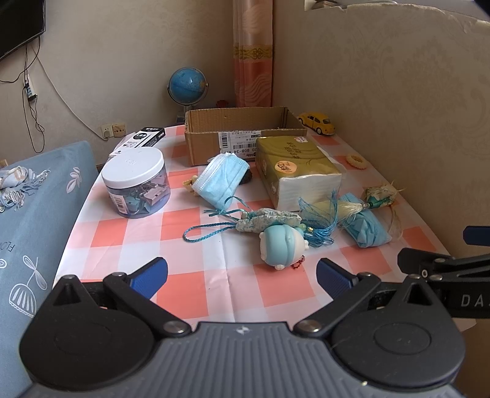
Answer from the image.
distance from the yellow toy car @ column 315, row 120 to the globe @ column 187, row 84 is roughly 782 mm
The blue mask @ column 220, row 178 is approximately 51 mm in width.
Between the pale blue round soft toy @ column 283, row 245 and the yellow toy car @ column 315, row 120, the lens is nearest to the pale blue round soft toy.
